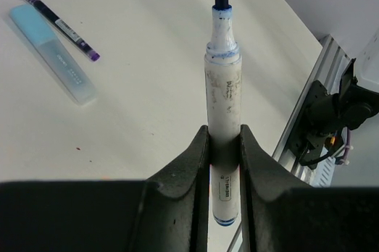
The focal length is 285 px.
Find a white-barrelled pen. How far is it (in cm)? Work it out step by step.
Location: (223, 80)
Opposite edges: (206, 105), (240, 105)
Span in pixels = 240 − 206 = 34 px
True span ≈ 1.4 cm
Depth = focal length × true span ÷ span in pixels = 285 × 1.4 ÷ 34 = 11.7 cm
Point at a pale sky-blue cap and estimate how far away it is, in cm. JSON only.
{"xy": [34, 26], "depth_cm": 28.8}
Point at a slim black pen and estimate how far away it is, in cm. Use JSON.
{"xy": [56, 22], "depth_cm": 31.2}
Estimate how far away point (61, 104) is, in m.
0.290
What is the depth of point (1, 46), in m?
0.277
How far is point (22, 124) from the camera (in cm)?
26.2
